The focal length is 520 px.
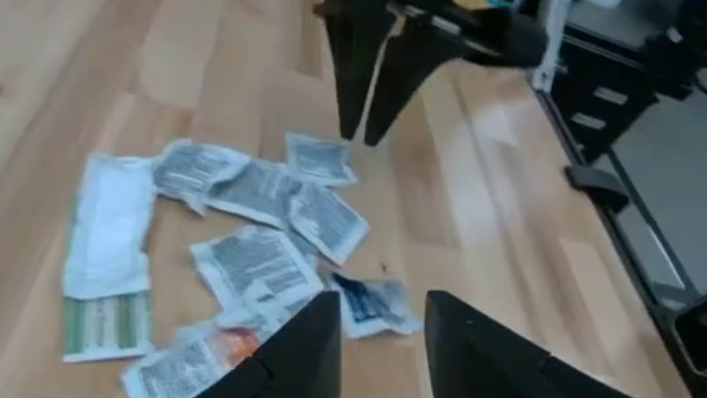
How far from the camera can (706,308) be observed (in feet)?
1.027

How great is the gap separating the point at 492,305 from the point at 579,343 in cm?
5.9

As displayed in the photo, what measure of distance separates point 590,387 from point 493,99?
460 millimetres

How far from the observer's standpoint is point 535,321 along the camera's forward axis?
0.999 ft

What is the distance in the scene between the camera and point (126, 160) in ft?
0.882

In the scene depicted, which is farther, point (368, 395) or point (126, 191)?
point (126, 191)

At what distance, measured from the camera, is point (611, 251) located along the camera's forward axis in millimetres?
388

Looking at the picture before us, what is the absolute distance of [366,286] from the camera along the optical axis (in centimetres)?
26.4

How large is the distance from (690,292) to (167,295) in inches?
86.90

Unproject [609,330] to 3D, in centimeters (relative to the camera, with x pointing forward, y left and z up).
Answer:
(32.3, -16.2, -8.3)

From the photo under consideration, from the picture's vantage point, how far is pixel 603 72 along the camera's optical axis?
2.162ft

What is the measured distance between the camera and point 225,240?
255 millimetres

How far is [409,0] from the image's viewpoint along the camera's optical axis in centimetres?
28.6

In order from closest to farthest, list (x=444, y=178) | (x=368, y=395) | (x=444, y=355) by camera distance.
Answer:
1. (x=444, y=355)
2. (x=368, y=395)
3. (x=444, y=178)

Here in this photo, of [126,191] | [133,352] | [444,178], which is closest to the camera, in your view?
[133,352]

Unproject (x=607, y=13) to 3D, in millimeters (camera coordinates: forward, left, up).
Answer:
(3811, -1834, 1336)

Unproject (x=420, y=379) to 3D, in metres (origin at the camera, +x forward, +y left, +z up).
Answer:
(0.246, -0.033, -0.088)

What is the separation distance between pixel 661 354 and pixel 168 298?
0.301 meters

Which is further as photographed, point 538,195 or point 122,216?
point 538,195

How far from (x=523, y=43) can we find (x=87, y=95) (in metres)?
0.260

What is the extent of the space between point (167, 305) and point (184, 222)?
5.0 cm

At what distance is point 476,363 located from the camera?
76mm

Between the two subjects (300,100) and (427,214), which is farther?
(300,100)
